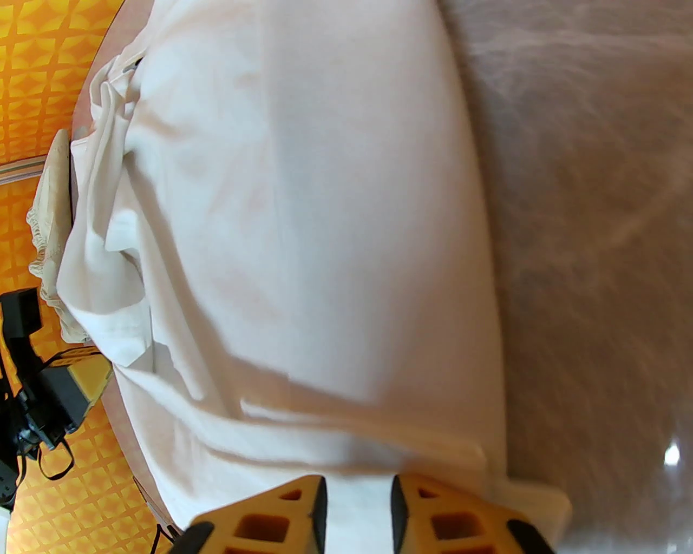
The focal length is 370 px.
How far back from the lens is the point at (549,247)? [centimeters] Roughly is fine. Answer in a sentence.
The point at (549,247) is at a depth of 6 centimetres.

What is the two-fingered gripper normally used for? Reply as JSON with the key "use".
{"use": "grasping and moving objects"}

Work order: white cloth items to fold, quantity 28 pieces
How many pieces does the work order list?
The work order lists 28 pieces.

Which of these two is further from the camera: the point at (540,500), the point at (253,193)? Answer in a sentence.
Comparing the point at (253,193) and the point at (540,500), the more distant object is the point at (253,193).

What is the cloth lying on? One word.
Table

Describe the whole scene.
A large piece of white fabric, possibly a garment, lies partly crumpled on a glossy brown marbled surface. Two orange and black gripper fingers reach in from the bottom edge. On the left are a cream ruffled cloth, a black and yellow device with cables, and a patterned orange background.

